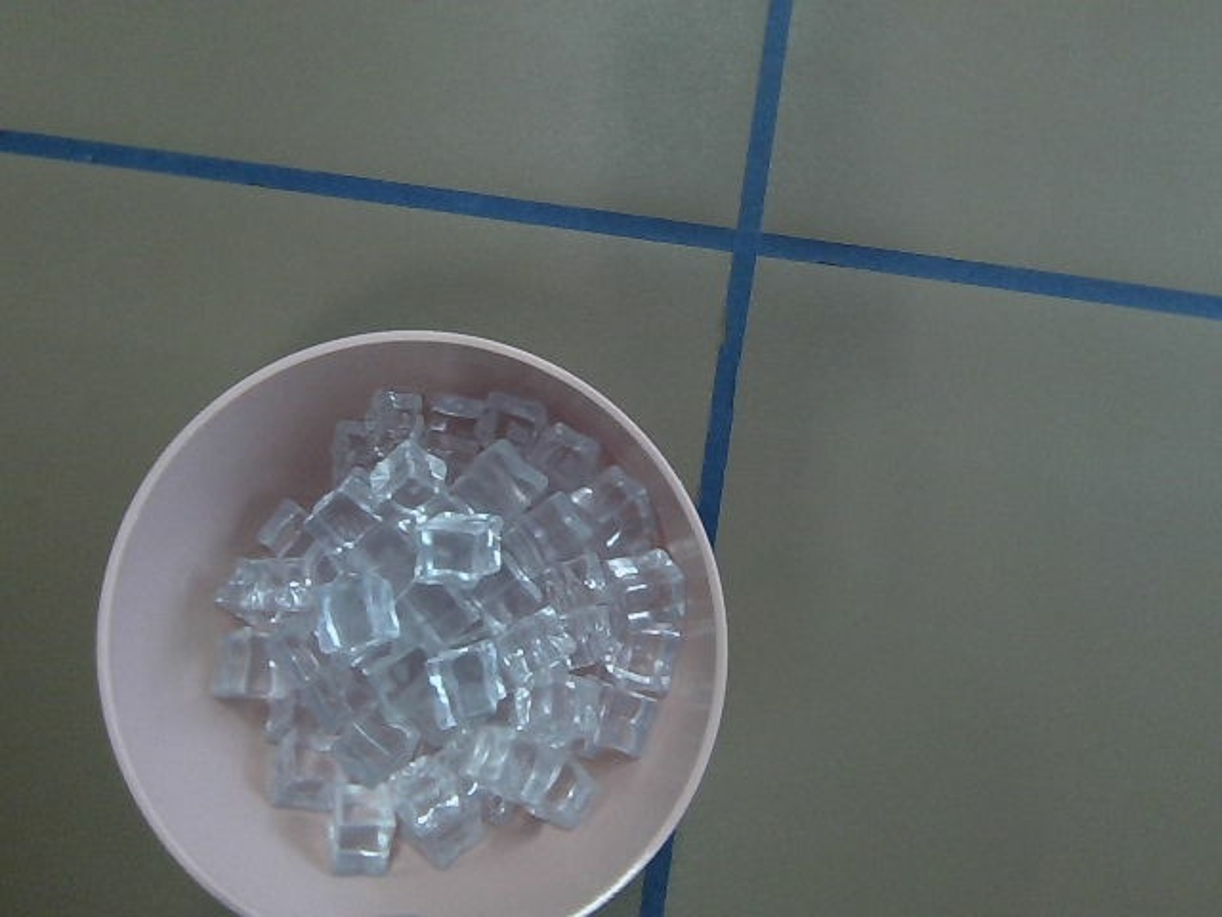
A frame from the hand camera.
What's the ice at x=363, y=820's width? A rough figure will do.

About 2 centimeters.

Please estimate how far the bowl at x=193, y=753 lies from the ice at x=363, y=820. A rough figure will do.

About 6 centimeters.

